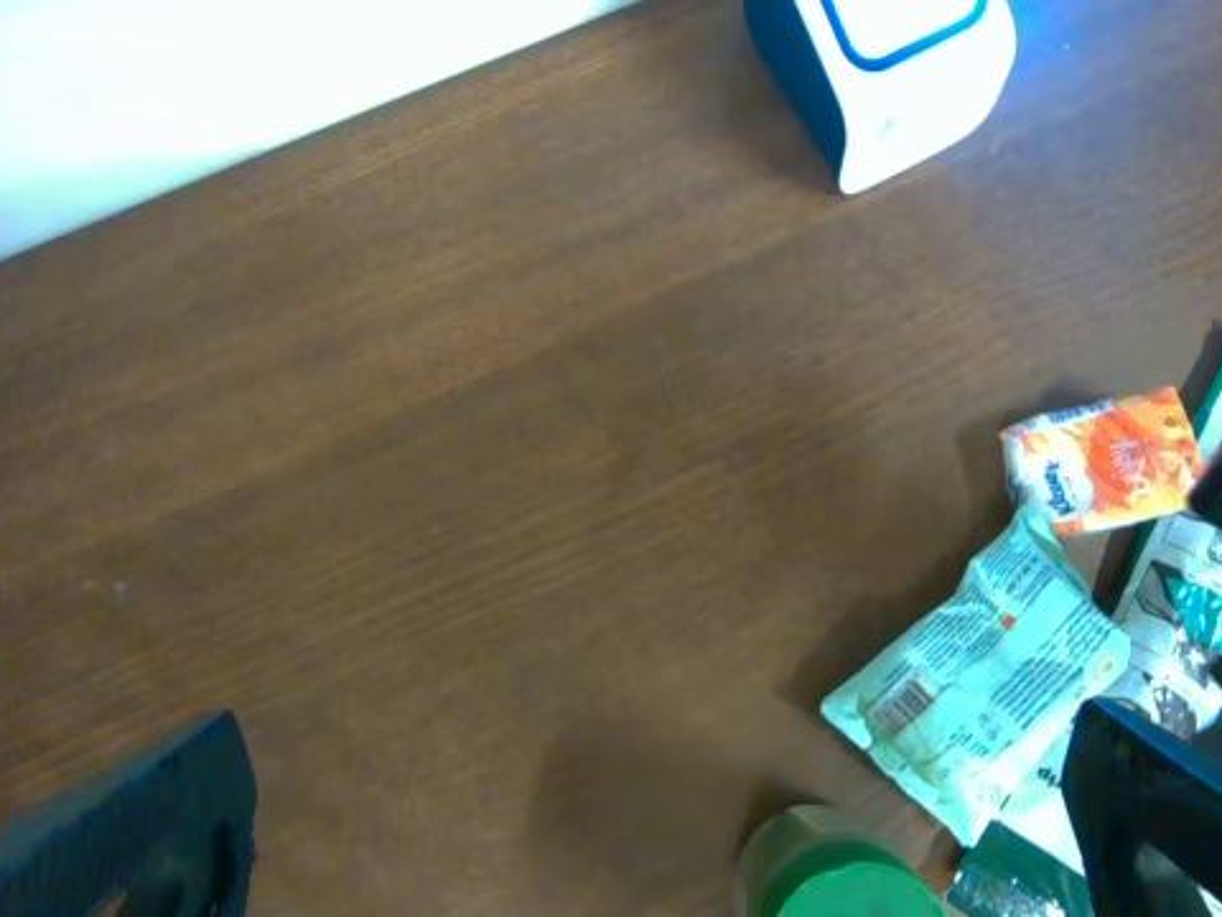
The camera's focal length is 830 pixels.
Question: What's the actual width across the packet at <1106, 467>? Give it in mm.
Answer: Approx. 55 millimeters.

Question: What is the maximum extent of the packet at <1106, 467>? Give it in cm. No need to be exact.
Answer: Approx. 8 centimeters.

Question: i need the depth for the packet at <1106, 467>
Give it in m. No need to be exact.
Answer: Approx. 0.36 meters.

